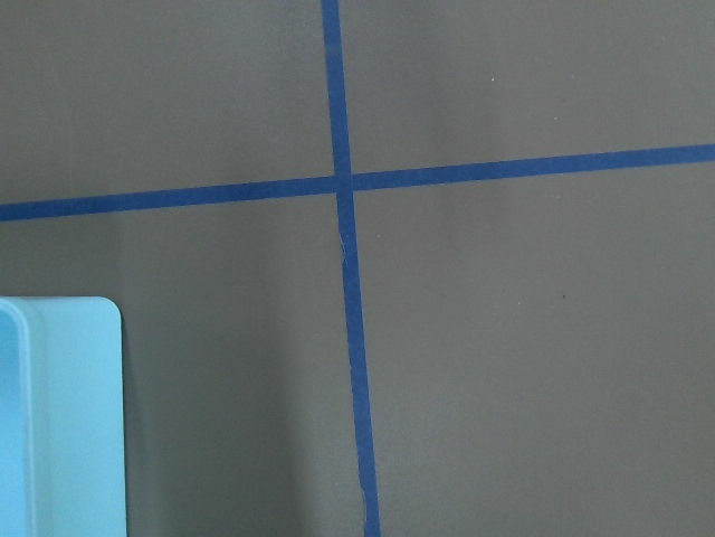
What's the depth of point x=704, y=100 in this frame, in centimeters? 31.4 cm
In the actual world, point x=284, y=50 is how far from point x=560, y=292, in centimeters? 22.3 cm
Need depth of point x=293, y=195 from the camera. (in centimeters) 31.4 cm
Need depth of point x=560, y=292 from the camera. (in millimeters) 316 mm
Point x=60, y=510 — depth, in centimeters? 23.1 cm
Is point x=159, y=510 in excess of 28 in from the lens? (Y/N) N
